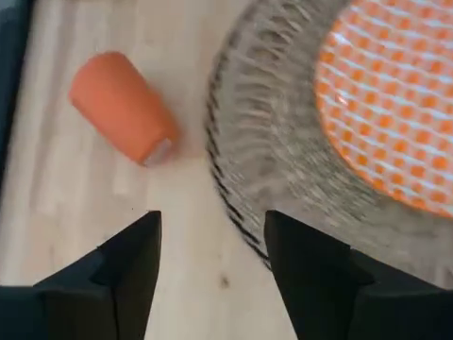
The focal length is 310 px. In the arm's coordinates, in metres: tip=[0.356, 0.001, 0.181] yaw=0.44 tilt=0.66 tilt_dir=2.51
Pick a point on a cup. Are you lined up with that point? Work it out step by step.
Cup: pixel (122, 107)
Where the gripper would land if lowered vertically: (268, 234)
Gap right in the picture ≈ -0.120 m
Gap up in the picture ≈ 0.117 m
Picture right, in the arm's axes = (cos(yaw), sin(yaw)) = (cos(0.44), sin(0.44)) = (0.905, 0.426)
Picture up, in the arm's axes = (-sin(yaw), cos(yaw)) = (-0.426, 0.905)
Move = gap right × picture right + gap up × picture up = -0.120 × (0.905, 0.426) + 0.117 × (-0.426, 0.905) = (-0.158, 0.055) m
Goal = tip + move = (0.356, 0.001) + (-0.158, 0.055) = (0.198, 0.056) m
Distance to move = √((-0.158)² + 0.055²) = 0.167 m
Lined up (within 0.02 m)? 0.167 ≥ 0.02, so no
